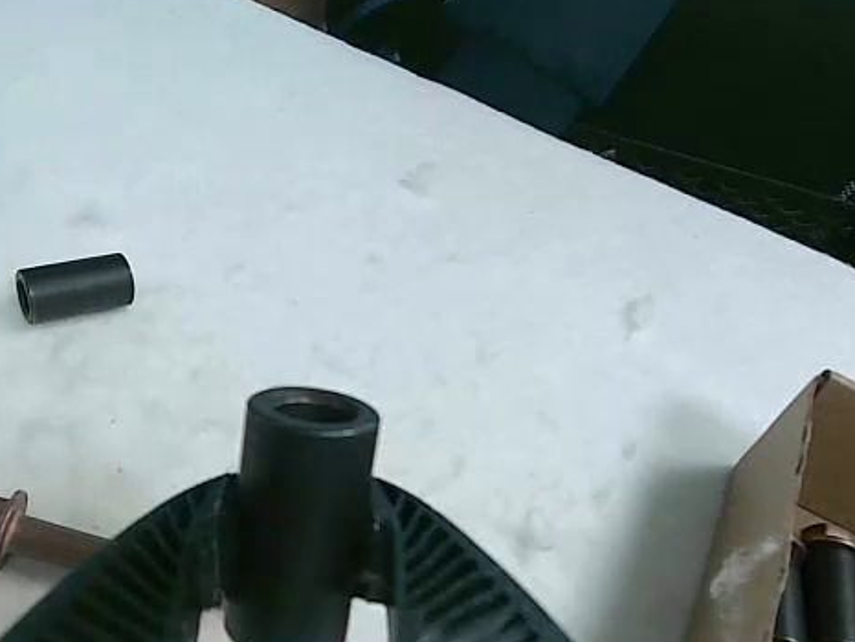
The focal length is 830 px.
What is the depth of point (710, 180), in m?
0.460
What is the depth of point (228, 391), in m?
0.264
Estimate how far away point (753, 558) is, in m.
0.218
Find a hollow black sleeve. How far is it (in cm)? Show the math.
Location: (303, 520)
Edge pixels: (227, 509), (363, 540)
Span in pixels = √((363 - 227)² + (540 - 509)²) = 139 px
True span ≈ 2.1 cm
Depth = focal length · true span / span in pixels = 830 · 2.1 / 139 = 12.5 cm
